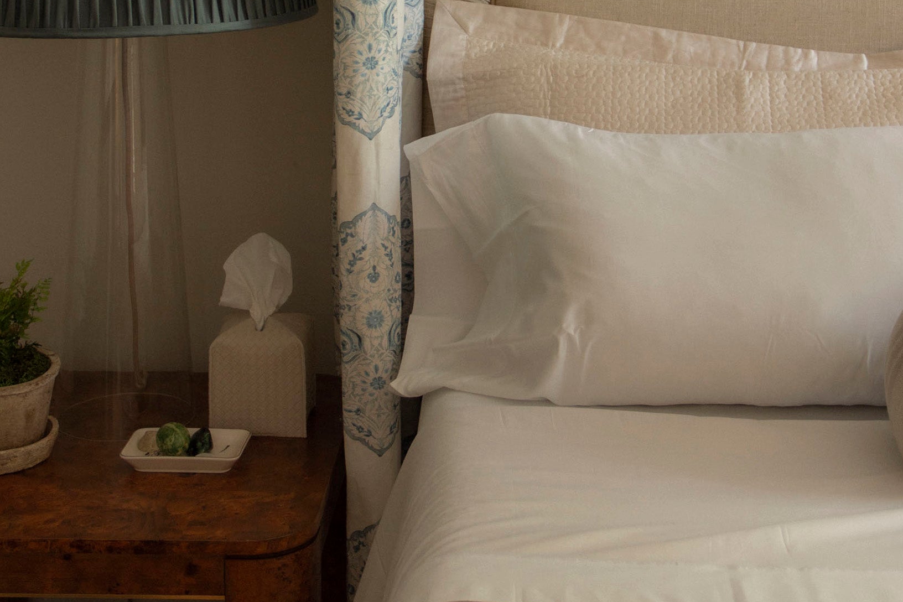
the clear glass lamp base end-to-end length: 1.5 feet
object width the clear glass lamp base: 0.4 feet
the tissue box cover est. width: 0.4 feet
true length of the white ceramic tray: 0.4 feet
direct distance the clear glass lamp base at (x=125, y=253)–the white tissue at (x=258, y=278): 0.5 feet
